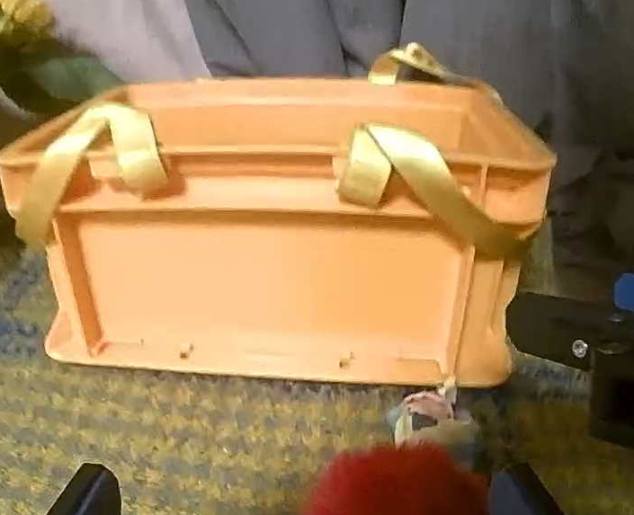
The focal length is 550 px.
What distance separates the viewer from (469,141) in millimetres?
370

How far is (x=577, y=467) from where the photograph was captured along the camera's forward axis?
0.252m

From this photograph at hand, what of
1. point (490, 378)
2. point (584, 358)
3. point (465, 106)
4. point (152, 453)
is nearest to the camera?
point (584, 358)

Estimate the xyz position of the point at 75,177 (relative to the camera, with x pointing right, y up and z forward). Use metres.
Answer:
(-0.119, 0.042, 0.256)

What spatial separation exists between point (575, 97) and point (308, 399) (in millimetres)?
379

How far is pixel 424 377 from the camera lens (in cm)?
30.1

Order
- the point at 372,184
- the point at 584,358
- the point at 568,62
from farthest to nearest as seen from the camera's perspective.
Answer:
the point at 568,62
the point at 372,184
the point at 584,358

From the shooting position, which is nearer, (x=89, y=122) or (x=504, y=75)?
(x=89, y=122)

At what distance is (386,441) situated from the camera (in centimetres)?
27.5

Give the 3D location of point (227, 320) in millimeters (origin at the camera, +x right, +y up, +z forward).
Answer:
(-51, -35, 310)

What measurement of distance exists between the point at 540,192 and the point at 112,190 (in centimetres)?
20.9

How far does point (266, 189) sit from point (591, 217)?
33.4cm

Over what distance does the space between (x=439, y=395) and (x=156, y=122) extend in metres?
0.299

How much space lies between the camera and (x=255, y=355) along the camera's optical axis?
0.316 meters

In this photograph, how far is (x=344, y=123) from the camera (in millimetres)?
410

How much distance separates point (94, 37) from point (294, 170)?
32.1cm

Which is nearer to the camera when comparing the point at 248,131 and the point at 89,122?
the point at 89,122

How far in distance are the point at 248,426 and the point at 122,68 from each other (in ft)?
1.180

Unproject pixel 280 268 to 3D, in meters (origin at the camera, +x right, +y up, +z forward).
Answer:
(-0.019, -0.006, 0.289)

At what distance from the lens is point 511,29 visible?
1.271 ft

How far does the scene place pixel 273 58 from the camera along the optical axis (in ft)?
1.461

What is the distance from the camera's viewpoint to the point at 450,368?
0.300 metres

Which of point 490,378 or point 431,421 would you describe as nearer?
point 431,421
